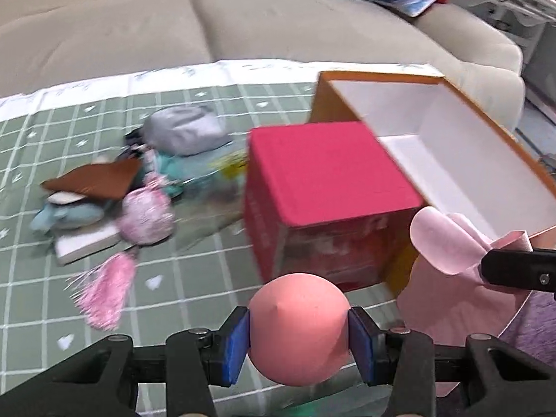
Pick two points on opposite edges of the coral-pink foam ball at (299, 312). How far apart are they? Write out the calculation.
Physical size ≈ 4.4 cm
Edge pixels: (299, 273), (299, 386)
Size in pixels = 386 - 273 = 113 px
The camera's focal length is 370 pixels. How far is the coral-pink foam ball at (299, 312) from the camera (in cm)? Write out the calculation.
Depth = focal length × physical size / size in pixels = 370 × 4.4 / 113 = 14.4 cm
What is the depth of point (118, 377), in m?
0.07
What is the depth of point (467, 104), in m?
0.46
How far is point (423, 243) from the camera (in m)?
0.19
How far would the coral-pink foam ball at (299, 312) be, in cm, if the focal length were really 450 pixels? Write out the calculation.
Depth = focal length × physical size / size in pixels = 450 × 4.4 / 113 = 17.5 cm
